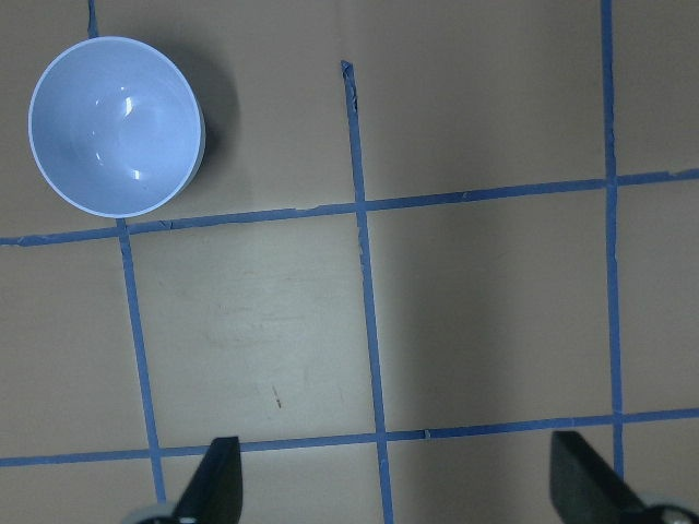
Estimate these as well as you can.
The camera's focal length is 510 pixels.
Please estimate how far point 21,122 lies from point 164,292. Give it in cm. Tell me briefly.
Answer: The straight-line distance between point 21,122 and point 164,292 is 21.8 cm.
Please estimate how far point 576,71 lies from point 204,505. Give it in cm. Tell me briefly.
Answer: The straight-line distance between point 576,71 and point 204,505 is 49.4 cm.
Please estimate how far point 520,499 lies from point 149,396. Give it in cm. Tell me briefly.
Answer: The straight-line distance between point 520,499 and point 149,396 is 40.4 cm.
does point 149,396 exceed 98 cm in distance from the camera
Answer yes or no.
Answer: No.
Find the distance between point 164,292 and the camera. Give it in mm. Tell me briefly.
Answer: Along the camera's viewing axis, point 164,292 is 517 mm out.
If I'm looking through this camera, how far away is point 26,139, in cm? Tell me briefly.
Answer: In camera coordinates, point 26,139 has a depth of 50.3 cm.
